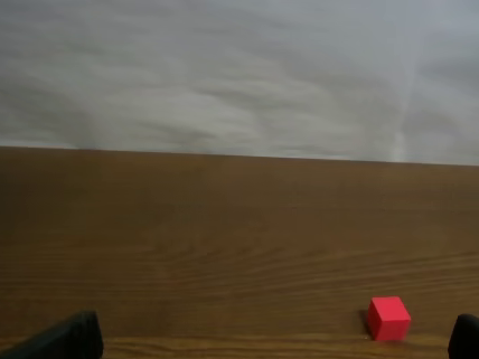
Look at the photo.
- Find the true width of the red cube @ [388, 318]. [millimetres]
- 35 mm
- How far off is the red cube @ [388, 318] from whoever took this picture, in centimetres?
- 30.0 cm
